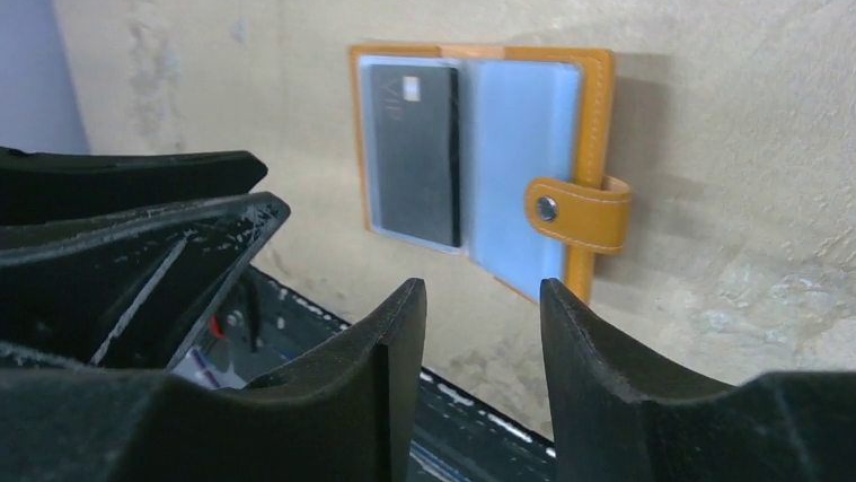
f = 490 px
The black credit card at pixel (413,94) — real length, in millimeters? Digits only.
84

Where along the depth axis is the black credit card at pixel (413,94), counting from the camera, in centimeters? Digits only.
22.8

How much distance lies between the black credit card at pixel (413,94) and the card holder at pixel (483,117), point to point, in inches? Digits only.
1.6

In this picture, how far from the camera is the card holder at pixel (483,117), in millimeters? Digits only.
208

